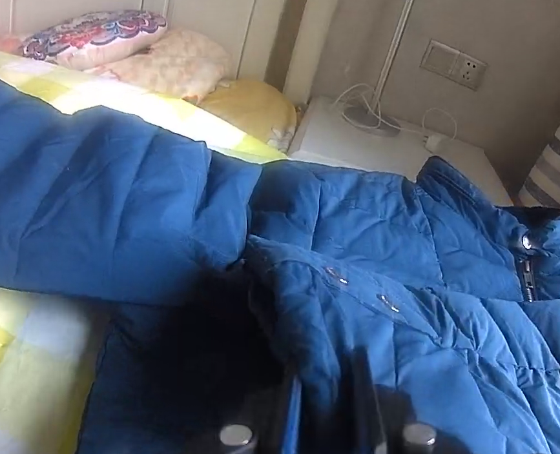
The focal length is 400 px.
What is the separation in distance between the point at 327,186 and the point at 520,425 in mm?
223

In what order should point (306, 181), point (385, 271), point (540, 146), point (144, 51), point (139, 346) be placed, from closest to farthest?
point (139, 346) < point (385, 271) < point (306, 181) < point (144, 51) < point (540, 146)

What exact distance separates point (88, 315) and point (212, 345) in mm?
95

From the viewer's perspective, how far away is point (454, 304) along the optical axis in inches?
7.71

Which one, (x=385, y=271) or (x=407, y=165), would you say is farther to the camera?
(x=407, y=165)

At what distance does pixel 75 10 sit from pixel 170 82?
59.8 centimetres

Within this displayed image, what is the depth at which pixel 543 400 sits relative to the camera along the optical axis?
164 millimetres

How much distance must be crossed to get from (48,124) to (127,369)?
191 millimetres

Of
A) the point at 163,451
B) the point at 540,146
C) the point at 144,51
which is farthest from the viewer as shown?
the point at 540,146

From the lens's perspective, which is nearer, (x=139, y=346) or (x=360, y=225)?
(x=139, y=346)

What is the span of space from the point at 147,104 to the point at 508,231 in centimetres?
37.6

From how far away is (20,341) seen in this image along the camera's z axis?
19.6cm

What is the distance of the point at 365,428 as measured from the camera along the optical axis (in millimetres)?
78

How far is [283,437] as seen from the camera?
7.6cm

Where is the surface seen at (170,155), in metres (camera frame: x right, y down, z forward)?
(-0.070, -0.046, 0.245)

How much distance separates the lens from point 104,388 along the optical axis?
0.162 meters

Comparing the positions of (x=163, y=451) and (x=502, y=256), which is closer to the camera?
(x=163, y=451)

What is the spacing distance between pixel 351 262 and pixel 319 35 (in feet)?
2.802

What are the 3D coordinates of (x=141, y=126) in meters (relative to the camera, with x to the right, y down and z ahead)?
(-0.097, -0.071, 0.259)

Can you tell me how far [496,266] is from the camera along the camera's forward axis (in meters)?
0.305

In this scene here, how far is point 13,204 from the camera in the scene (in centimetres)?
19.2

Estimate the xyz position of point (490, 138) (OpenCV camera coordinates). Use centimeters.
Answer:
(61.0, -27.3, 104.0)

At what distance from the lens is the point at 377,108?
100.6cm
